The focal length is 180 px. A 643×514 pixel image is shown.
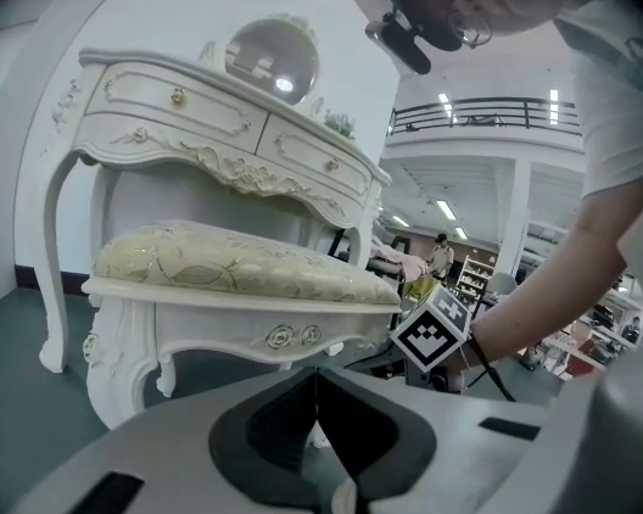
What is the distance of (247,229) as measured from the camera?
0.79 metres

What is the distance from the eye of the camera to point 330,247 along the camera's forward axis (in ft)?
3.11

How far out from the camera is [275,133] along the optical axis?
0.41 metres

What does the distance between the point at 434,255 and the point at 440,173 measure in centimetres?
171.6

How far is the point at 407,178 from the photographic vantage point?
409.7cm

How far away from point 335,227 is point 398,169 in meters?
4.04

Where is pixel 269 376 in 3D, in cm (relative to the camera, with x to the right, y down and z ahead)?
(-2.9, 6.6, 8.6)

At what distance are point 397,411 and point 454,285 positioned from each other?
25.733 ft

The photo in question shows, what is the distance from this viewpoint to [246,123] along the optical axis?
0.37 meters

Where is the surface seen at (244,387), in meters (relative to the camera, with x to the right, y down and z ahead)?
(-0.038, 0.064, 0.073)

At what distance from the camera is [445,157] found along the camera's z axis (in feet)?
8.73

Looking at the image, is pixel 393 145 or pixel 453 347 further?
pixel 393 145

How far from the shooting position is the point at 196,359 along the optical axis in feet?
1.47

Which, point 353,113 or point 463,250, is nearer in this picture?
point 353,113

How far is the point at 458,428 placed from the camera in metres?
0.04

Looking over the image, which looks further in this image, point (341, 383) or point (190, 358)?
point (190, 358)

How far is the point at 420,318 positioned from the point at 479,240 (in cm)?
772.6

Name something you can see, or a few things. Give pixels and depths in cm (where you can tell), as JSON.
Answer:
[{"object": "stool", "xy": [245, 272]}, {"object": "white dressing table", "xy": [208, 127], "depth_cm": 32.1}]
